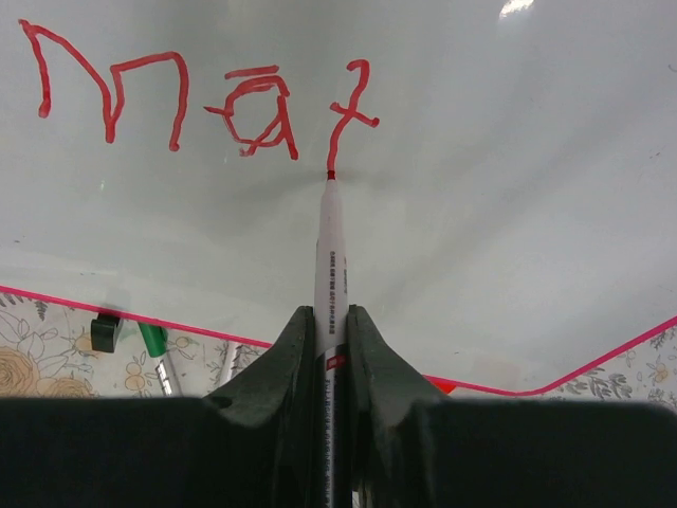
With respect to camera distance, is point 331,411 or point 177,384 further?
point 177,384

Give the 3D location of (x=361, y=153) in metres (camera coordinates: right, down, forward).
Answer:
(0.008, -0.037, 0.171)

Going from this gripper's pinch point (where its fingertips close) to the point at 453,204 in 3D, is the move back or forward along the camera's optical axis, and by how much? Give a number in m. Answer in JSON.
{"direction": "forward", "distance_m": 0.039}

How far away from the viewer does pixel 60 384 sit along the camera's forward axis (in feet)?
0.972

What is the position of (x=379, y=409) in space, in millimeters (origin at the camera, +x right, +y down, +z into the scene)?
(6, 24, 69)

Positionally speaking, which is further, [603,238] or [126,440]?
[603,238]

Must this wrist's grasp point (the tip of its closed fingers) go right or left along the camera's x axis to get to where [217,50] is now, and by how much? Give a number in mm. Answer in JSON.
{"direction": "left", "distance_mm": 35}

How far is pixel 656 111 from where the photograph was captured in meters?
0.150

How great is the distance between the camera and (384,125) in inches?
6.29

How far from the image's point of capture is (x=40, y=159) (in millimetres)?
183

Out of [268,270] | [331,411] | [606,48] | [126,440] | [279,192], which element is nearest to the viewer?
[126,440]

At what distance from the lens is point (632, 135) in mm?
158

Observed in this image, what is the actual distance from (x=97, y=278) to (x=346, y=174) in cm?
15.9

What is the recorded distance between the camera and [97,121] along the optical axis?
0.544ft

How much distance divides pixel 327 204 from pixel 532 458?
141mm

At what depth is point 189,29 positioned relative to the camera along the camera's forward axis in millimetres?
137

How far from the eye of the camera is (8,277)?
0.250 meters

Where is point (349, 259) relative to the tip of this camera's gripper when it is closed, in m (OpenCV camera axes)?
(0.008, -0.017, 0.073)

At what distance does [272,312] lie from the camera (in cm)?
26.6

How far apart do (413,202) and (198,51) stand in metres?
0.097

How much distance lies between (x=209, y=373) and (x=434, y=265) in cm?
18.4

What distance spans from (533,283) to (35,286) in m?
0.271

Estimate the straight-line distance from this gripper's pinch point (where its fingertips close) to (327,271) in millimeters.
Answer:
23

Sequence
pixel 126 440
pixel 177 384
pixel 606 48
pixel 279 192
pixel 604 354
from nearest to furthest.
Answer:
pixel 126 440
pixel 606 48
pixel 279 192
pixel 604 354
pixel 177 384

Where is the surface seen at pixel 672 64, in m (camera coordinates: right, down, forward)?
(0.100, -0.057, 0.138)

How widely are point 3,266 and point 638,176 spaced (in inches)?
11.94

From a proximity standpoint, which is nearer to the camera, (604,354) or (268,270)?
(268,270)
